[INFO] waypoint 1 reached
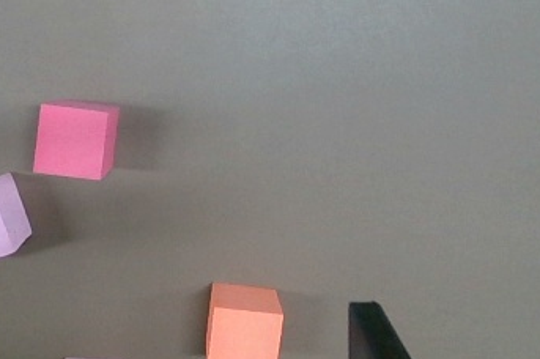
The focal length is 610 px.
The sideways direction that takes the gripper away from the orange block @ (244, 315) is left.
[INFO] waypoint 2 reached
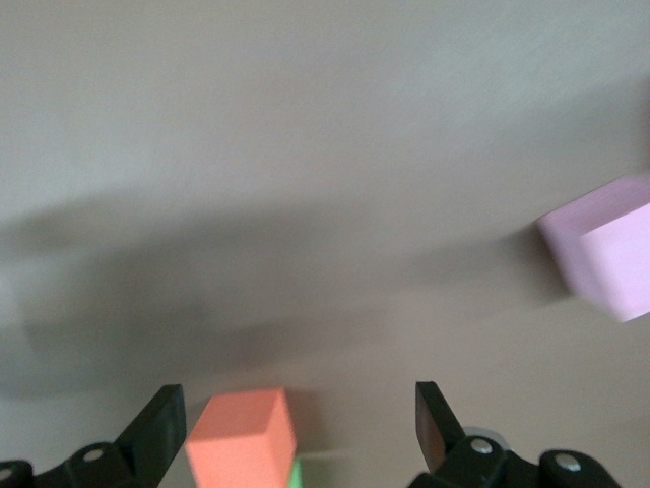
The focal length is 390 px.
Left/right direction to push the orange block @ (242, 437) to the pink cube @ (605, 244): right.
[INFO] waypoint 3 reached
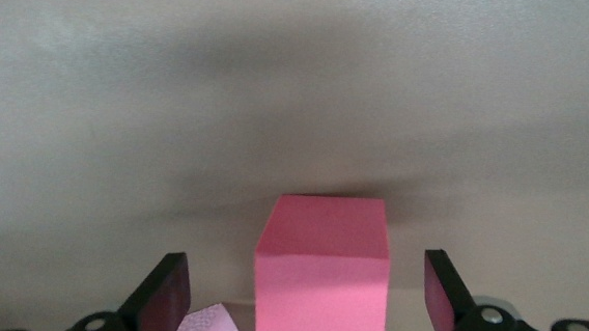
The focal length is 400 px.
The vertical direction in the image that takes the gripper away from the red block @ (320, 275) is up.
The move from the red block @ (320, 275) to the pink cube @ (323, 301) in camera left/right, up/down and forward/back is 0.1 cm right, 1.2 cm down and 0.2 cm forward.
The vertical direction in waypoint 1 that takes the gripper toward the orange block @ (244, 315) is down.
